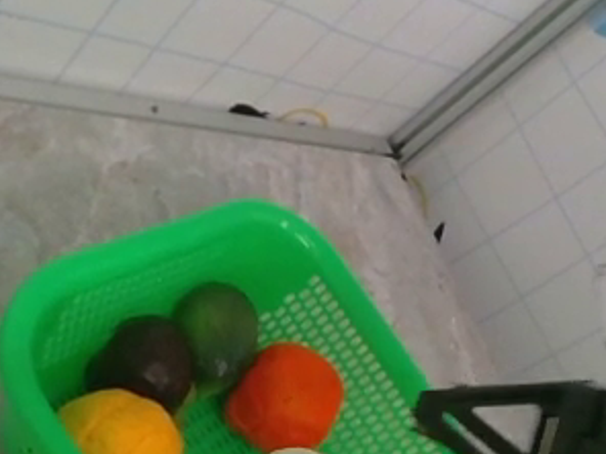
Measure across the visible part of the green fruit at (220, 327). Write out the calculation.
Actual size ≈ 6.4 cm
Edges: (203, 284), (239, 376)
Size in pixels = √((239 − 203)² + (376 − 284)²) = 99 px
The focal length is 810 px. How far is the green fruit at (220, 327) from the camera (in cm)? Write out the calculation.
Distance from the camera = focal length × actual size / size in pixels = 810 × 6.4 / 99 = 52.4 cm
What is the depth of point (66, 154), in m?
0.577
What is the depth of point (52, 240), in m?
0.527
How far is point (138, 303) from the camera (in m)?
0.479
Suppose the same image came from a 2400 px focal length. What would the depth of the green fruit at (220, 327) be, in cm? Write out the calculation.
Distance from the camera = focal length × actual size / size in pixels = 2400 × 6.4 / 99 = 155.2 cm
